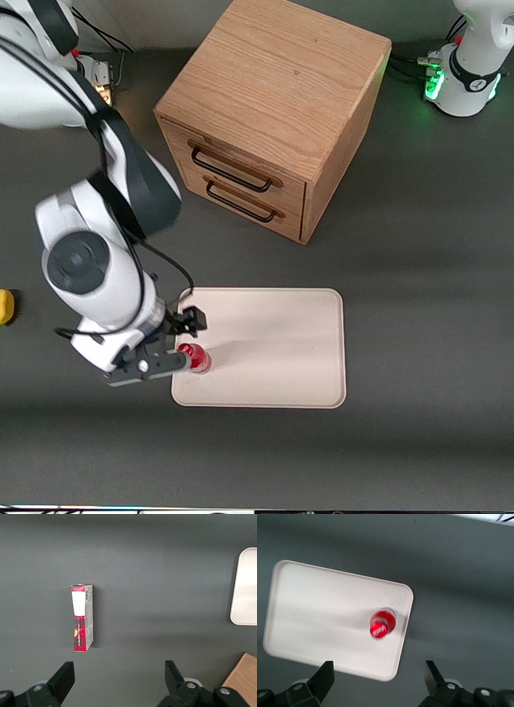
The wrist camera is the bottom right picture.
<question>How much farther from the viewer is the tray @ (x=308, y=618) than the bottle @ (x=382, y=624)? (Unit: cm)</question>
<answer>14.9 cm</answer>
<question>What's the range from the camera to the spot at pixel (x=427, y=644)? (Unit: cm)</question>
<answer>41.6 cm</answer>
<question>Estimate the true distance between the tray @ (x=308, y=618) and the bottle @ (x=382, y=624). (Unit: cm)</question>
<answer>25.4 cm</answer>
